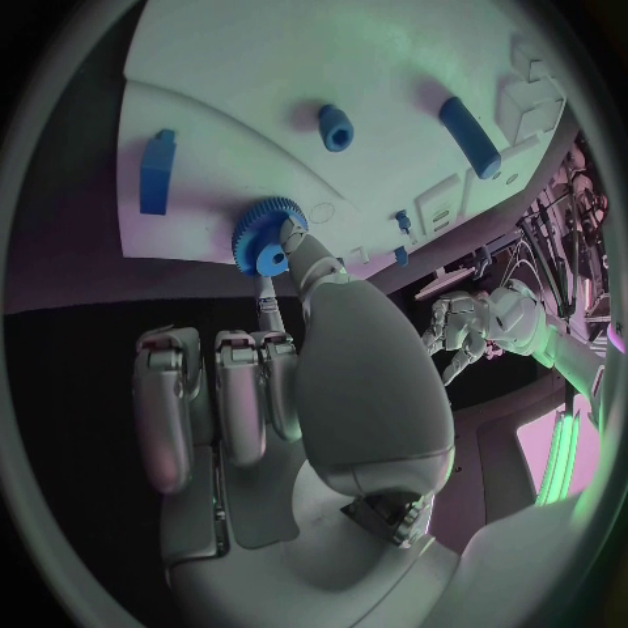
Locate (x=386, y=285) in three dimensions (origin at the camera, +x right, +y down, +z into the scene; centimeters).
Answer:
(25.3, -7.2, 54.5)

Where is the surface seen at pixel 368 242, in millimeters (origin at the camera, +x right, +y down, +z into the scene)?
(77, -74, 217)

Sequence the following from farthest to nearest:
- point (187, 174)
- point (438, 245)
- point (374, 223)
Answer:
point (438, 245) > point (374, 223) > point (187, 174)

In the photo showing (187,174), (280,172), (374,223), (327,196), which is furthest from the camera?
(374,223)

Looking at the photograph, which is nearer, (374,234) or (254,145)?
(254,145)

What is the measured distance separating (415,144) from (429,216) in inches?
4.44

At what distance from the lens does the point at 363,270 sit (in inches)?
12.35

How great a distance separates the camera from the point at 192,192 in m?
0.081

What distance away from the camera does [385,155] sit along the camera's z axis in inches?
3.62

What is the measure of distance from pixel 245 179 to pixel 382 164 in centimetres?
9.1

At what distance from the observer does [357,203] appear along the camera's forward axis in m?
0.127

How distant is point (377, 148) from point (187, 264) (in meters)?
0.170

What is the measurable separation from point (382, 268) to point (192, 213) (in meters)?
0.340

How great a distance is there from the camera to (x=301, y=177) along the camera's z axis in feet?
0.330

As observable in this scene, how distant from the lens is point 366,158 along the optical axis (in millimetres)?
92

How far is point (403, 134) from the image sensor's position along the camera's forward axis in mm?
79

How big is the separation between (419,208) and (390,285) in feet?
1.392

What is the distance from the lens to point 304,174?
99 millimetres

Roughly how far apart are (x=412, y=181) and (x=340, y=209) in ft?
0.232

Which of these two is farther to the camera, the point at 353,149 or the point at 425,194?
the point at 425,194

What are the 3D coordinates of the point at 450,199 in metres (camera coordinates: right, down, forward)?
(0.161, -0.104, 0.146)

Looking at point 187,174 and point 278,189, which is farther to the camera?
point 278,189

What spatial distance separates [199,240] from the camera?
0.387 feet
